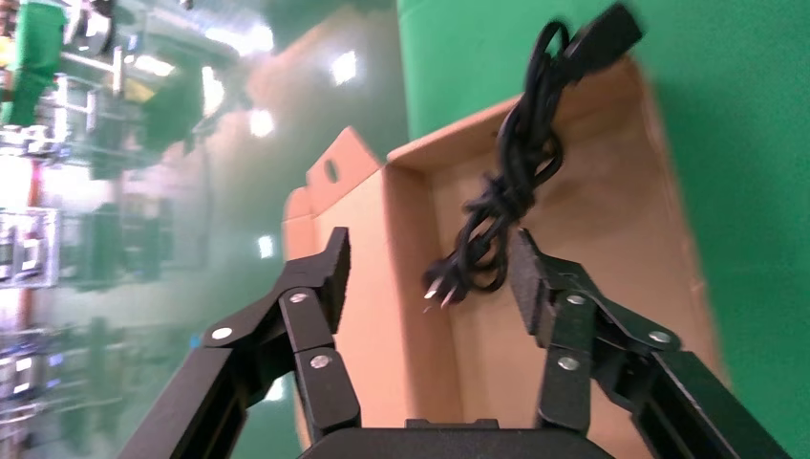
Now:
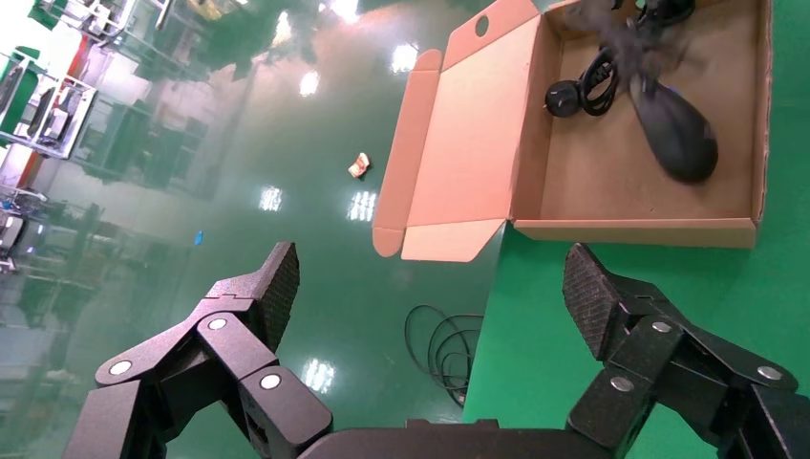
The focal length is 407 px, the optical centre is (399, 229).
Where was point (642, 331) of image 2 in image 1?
on the gripper
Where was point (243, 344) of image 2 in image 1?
on the gripper
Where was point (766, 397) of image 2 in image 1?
on the gripper
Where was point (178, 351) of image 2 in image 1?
on the gripper
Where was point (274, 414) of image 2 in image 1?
on the gripper
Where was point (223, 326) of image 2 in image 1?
on the gripper
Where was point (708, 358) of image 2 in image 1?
on the gripper
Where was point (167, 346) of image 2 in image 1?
on the gripper
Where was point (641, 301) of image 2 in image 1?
on the gripper
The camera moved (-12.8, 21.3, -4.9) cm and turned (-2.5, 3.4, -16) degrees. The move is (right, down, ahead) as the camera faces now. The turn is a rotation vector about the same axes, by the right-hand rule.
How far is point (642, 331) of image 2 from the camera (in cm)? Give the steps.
In image 1: it moves with the camera, so can't triangulate
Depth ≈ 10.1 cm
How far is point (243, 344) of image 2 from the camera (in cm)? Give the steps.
In image 1: it moves with the camera, so can't triangulate
Depth ≈ 9.9 cm
